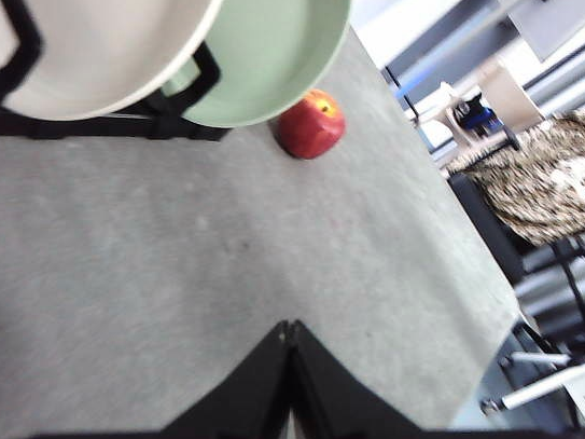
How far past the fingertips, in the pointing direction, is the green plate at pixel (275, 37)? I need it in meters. ~0.335 m.
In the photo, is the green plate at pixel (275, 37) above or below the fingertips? Above.
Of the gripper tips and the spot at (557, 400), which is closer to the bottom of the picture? The spot at (557, 400).
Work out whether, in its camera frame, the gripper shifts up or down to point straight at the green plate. Up.
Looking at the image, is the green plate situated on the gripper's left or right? Left.
